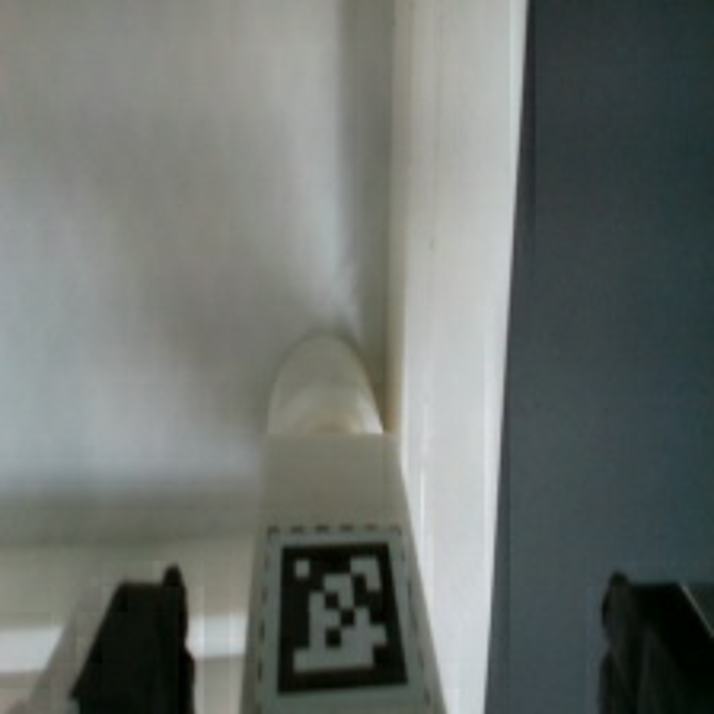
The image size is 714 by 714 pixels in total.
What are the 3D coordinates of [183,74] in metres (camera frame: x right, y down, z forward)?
(-0.048, -0.041, 0.134)

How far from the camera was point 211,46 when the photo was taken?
13.4 cm

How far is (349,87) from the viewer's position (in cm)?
14.0

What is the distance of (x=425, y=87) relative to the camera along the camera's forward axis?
0.384 feet

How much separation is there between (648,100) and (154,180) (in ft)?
0.475

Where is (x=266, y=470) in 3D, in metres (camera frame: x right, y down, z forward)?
(-0.020, 0.014, 0.106)

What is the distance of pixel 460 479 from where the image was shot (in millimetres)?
134

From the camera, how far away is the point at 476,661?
0.471ft

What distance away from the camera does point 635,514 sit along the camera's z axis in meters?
0.176

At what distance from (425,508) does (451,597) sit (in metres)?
0.017

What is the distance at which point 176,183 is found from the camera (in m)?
0.138

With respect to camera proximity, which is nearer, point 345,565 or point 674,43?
point 345,565

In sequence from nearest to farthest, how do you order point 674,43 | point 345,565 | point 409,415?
point 345,565 → point 409,415 → point 674,43

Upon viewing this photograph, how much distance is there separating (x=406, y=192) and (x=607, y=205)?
0.243 ft

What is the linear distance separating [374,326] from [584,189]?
0.225 ft

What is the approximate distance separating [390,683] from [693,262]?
141 millimetres

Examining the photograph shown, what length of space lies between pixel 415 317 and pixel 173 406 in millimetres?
73

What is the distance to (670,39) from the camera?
150 mm

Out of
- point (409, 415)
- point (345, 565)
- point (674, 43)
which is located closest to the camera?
point (345, 565)

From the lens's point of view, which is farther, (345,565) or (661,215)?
(661,215)

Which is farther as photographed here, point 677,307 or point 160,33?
point 677,307

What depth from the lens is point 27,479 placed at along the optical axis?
0.144 metres

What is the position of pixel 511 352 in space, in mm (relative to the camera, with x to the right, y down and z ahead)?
(47, 0, 160)
